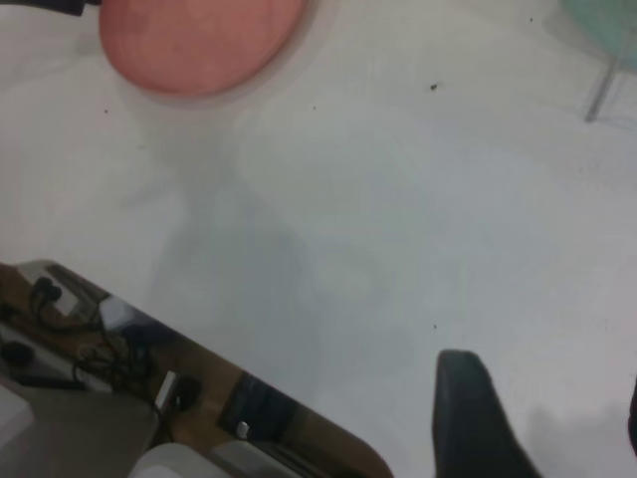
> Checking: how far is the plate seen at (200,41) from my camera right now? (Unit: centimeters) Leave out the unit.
52.9
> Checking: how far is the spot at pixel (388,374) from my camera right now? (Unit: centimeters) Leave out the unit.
39.9
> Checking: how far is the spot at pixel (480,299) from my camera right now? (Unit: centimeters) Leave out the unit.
39.2
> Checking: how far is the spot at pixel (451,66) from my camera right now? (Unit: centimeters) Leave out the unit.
44.6
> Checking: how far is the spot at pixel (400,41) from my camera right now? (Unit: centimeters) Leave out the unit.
46.7
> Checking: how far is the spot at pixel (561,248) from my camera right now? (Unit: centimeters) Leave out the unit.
38.3
